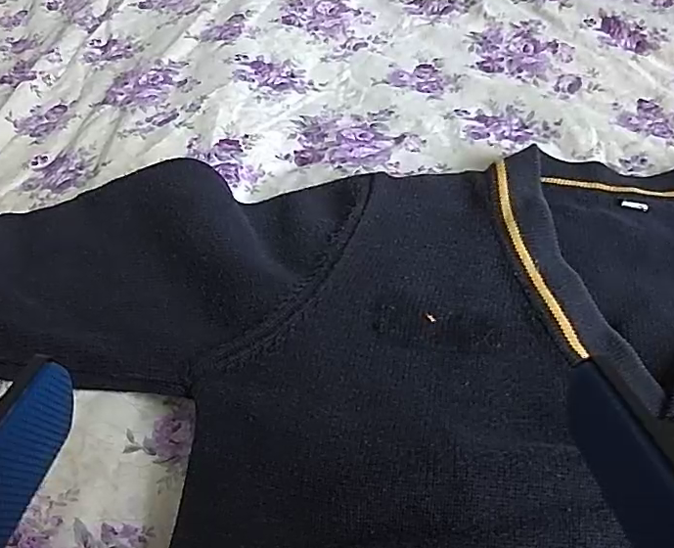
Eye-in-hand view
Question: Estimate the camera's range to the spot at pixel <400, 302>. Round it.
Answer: The distance from the camera to the spot at pixel <400, 302> is 25 cm.

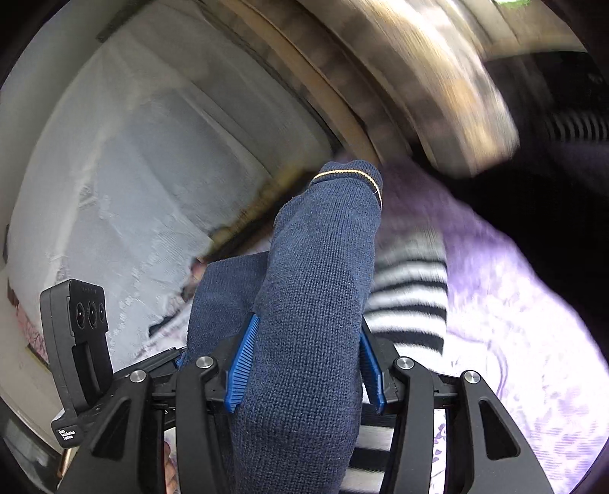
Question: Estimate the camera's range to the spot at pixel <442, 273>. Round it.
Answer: The distance from the camera to the spot at pixel <442, 273> is 17 cm.

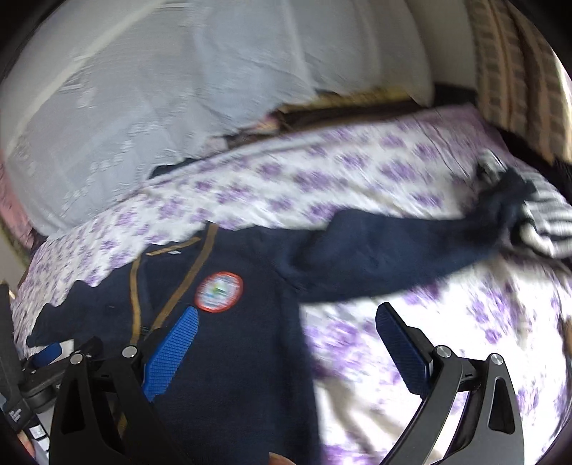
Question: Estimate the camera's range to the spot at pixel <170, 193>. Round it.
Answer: The distance from the camera to the spot at pixel <170, 193> is 46 cm.

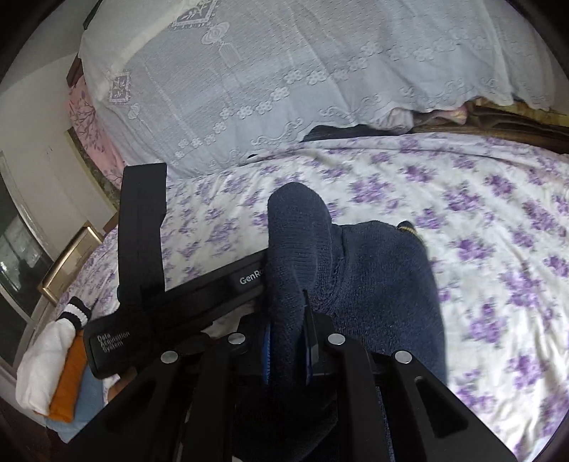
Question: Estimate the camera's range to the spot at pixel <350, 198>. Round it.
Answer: The distance from the camera to the spot at pixel <350, 198> is 35 cm.

